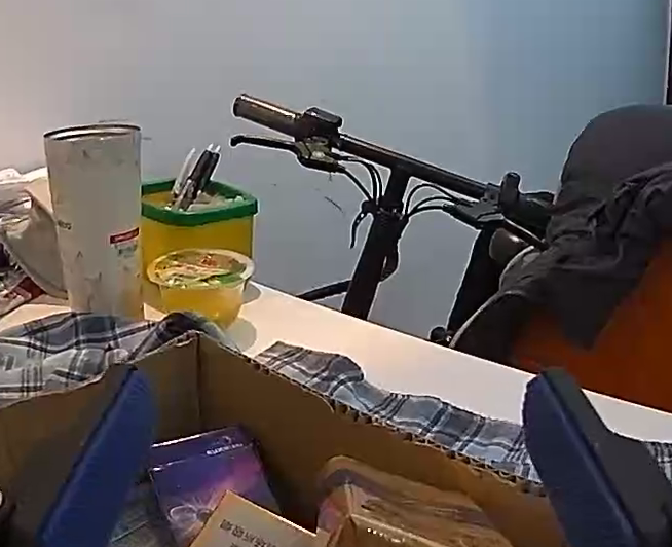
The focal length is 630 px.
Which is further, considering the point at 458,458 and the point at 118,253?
the point at 118,253

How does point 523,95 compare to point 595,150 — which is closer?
point 595,150

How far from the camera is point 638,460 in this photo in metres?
0.10

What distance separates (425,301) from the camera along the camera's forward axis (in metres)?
1.77

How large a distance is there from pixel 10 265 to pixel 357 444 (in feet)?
1.64

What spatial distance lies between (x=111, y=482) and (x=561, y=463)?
77 mm

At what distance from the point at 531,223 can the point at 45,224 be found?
0.55m

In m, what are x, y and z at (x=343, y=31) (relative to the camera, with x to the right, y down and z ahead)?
(0.017, -0.509, 1.268)

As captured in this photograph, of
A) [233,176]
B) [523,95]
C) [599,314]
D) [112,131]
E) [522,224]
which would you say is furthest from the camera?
[523,95]

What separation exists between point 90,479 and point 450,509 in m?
0.14

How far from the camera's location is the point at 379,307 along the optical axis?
5.269ft

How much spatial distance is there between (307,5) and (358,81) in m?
0.23

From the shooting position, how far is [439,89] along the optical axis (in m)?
1.58

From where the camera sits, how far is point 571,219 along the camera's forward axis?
666mm

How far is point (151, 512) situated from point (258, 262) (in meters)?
1.00

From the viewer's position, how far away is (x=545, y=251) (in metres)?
0.67

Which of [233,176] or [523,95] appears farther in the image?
[523,95]

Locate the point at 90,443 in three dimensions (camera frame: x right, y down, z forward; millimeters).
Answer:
(-38, 27, 92)

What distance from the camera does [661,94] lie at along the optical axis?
3379 millimetres

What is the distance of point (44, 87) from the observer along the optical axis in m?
0.84

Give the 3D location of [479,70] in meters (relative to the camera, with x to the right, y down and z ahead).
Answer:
(0.411, -0.573, 1.705)

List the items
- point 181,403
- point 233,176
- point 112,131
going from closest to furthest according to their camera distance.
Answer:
point 181,403
point 112,131
point 233,176

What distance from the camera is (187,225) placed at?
0.55 m
